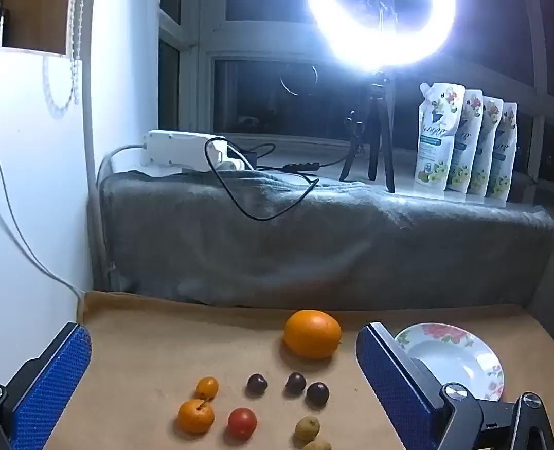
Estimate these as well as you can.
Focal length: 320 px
Q1. depth from camera for the plate located at (483, 355)
A1. 36.7 cm

Q2. Quick one: depth of the grey blanket located at (334, 241)?
A2. 43.7 cm

Q3. How far away does the tan cloth located at (138, 355) sit from the point where this was shot?
A3. 36.1 cm

Q4. Depth reading at the point at (351, 36)?
A4. 45.1 cm

